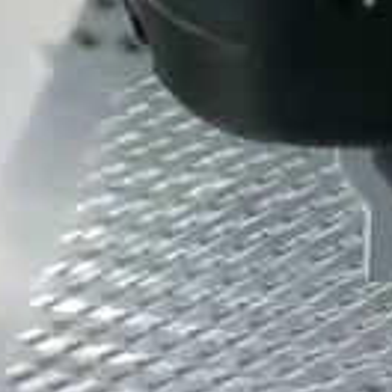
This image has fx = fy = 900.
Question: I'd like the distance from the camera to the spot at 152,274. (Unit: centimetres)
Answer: 46.5

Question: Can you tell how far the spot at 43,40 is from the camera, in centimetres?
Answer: 59.5

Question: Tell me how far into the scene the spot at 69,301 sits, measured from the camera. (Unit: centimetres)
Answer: 47.3

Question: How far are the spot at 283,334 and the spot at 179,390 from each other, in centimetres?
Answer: 5.5

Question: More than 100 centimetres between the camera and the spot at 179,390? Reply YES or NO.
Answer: NO

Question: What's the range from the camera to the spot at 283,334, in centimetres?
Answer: 42.7

